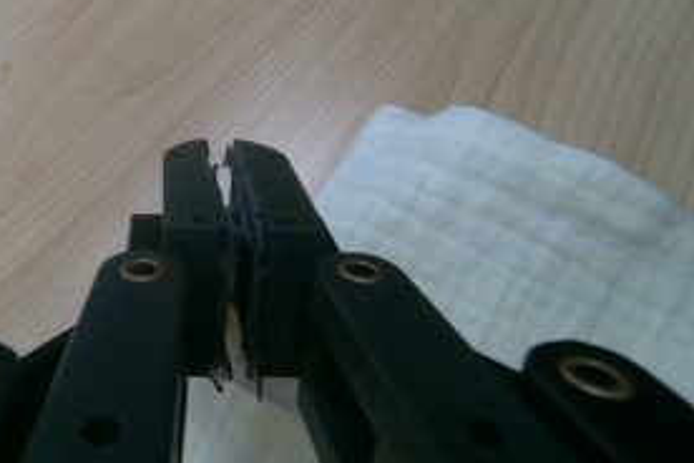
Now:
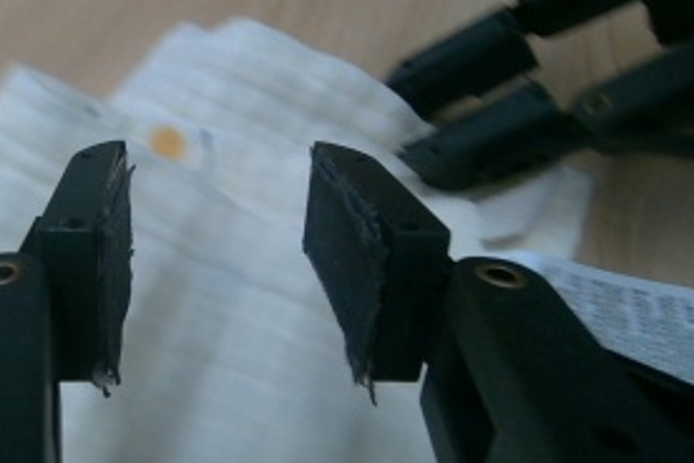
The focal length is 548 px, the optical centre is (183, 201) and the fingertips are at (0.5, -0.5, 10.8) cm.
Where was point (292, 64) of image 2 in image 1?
[529, 156]
